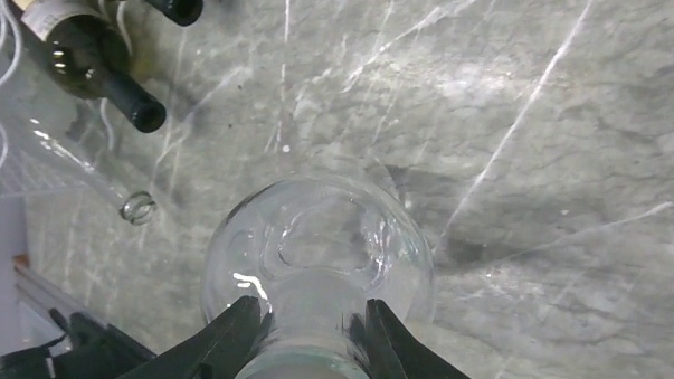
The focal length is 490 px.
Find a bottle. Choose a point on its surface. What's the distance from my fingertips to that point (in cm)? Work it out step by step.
Where the fingertips would meet: pixel (310, 306), depth ≈ 14.9 cm
Bottle: pixel (75, 45), depth ≈ 41.3 cm
Ahead = object depth - fingertip depth = 41.3 - 14.9 = 26.4 cm
Right of the fingertips ≈ -21.3 cm
Down from the fingertips ≈ -19.0 cm
Distance = sqrt(ahead^2 + right^2 + down^2) = sqrt(26.4^2 + (-21.3)^2 + (-19.0)^2) = 38.9 cm
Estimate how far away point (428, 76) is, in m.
0.29
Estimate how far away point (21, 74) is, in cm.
44.6
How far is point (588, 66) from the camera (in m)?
0.24
